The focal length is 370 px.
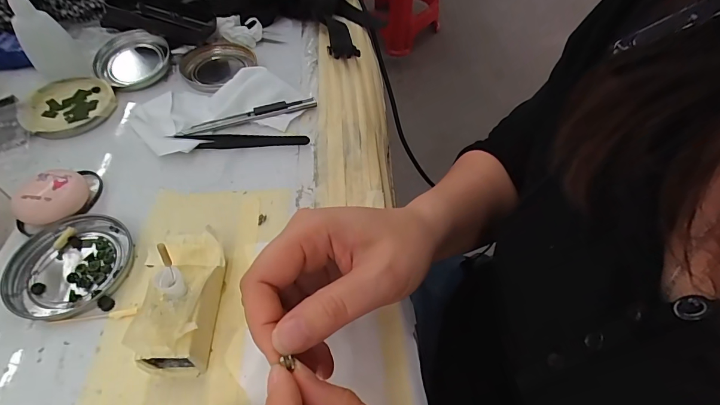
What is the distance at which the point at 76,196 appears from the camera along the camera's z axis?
286mm

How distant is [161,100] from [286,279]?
0.28 m

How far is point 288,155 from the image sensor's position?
340 mm

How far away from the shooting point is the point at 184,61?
41.2 centimetres

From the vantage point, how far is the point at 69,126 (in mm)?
347

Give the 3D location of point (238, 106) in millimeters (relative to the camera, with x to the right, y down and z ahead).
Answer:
(-117, -93, 359)

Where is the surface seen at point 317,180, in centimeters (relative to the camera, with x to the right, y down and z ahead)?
(-3.6, -1.9, 31.9)

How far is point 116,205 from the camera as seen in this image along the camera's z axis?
29.6cm

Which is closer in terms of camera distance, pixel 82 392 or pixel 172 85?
pixel 82 392

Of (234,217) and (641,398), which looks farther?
(234,217)

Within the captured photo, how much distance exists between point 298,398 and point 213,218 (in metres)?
0.19

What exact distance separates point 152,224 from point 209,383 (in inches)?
5.25

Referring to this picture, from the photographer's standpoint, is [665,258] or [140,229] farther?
[140,229]

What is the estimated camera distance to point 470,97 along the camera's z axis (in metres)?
1.82

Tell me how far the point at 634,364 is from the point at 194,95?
40.3 centimetres

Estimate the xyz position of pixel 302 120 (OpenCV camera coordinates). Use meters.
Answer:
(-0.056, -0.081, 0.365)

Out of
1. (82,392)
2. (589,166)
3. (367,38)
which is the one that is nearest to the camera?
(589,166)

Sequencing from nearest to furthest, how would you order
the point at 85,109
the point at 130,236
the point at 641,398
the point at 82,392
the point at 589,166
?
the point at 641,398, the point at 589,166, the point at 82,392, the point at 130,236, the point at 85,109

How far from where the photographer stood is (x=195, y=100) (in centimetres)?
37.5

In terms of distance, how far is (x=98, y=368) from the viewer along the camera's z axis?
0.23 metres

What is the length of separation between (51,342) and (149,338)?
0.299 feet

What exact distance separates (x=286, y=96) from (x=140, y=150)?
0.14m

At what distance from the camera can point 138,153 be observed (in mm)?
330
